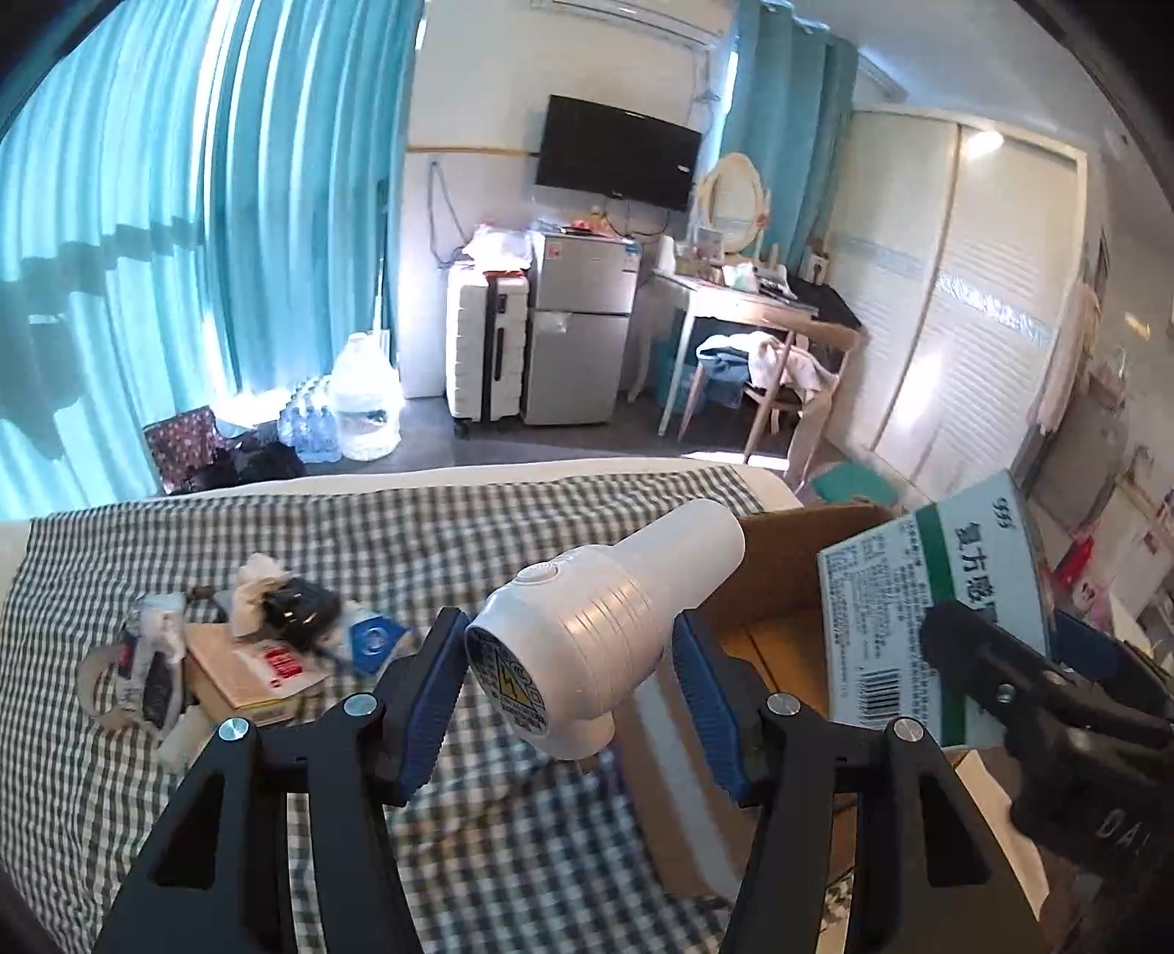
Operator: If a camera held a short fixed distance away must tile images to capture a whole object, which of the small fridge at pixel (580,276) or the white hair dryer would need more tiles?
Robot: The small fridge.
Operator: If one were laid flat on top of the other, which could end up completely hidden from above, the small fridge at pixel (580,276) or the white hair dryer?
Robot: The white hair dryer.
